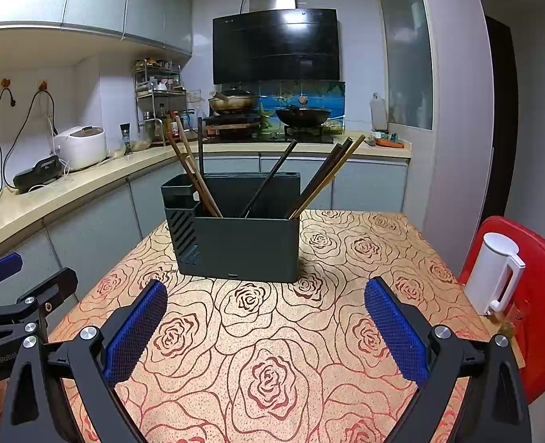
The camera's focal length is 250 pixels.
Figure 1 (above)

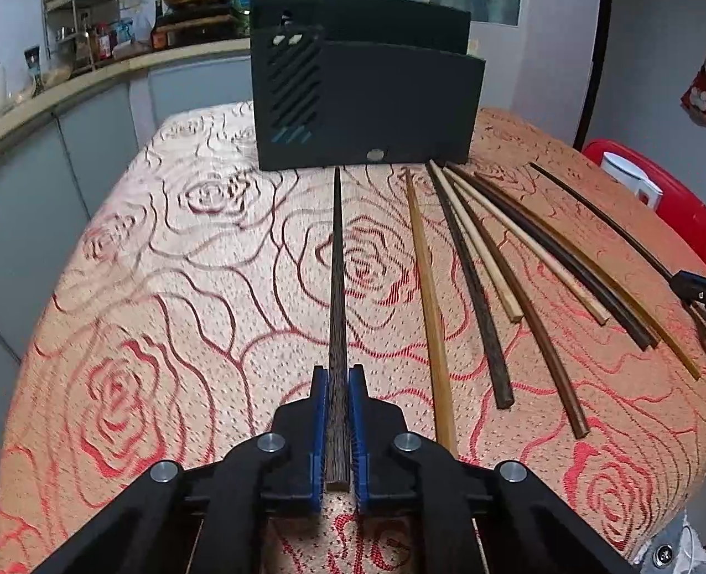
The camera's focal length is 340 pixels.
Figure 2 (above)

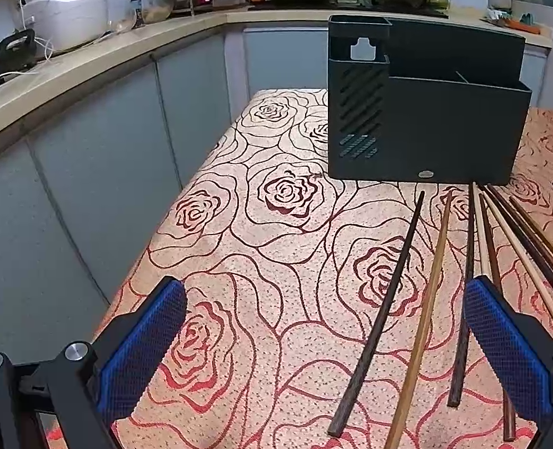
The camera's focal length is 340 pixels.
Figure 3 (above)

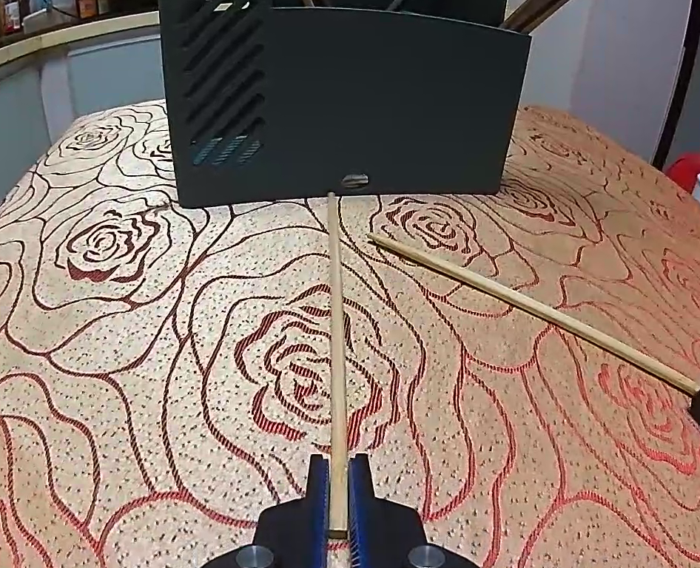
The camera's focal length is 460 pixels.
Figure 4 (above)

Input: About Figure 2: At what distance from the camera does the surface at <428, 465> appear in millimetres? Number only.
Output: 66
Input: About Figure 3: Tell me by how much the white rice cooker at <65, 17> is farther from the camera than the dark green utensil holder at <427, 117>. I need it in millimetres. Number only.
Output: 433
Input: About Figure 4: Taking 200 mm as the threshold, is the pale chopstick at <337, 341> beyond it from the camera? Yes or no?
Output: no
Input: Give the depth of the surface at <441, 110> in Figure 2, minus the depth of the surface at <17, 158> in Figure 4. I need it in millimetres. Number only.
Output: -517
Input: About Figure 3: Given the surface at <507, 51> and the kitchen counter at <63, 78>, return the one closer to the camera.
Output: surface at <507, 51>
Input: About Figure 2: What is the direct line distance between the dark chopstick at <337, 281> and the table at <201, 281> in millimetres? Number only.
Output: 76
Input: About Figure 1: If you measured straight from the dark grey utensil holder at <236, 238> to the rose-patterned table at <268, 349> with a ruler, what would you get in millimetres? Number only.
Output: 167
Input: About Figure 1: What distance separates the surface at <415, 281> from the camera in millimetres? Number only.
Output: 368
